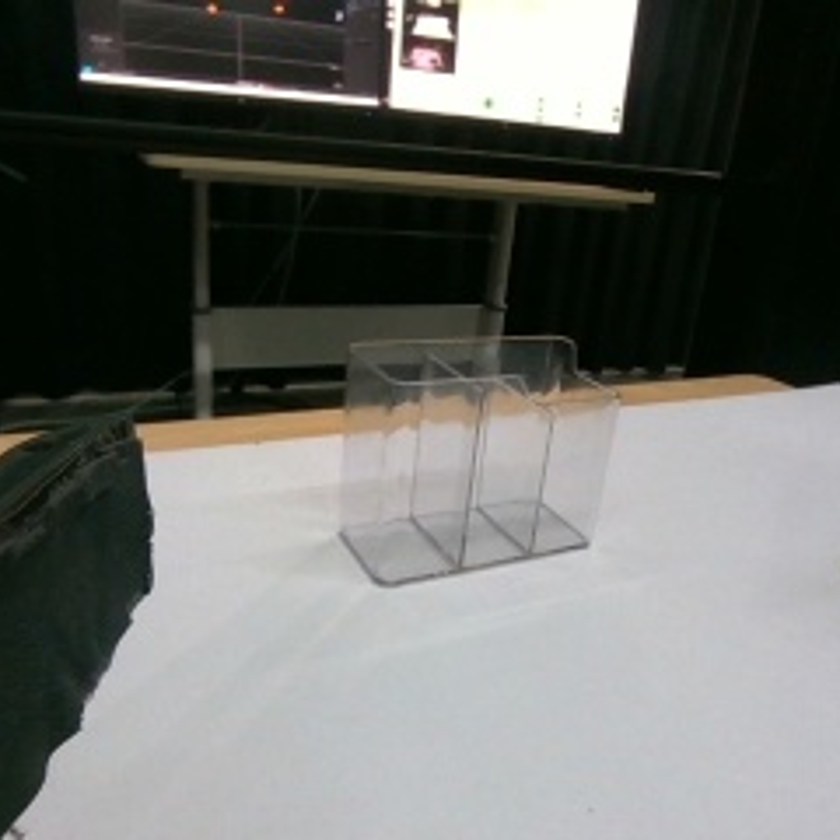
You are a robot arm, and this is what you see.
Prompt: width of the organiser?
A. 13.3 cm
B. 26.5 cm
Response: A.

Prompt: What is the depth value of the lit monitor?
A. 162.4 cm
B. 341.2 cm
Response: A.

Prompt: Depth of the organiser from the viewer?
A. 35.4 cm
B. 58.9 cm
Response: A.

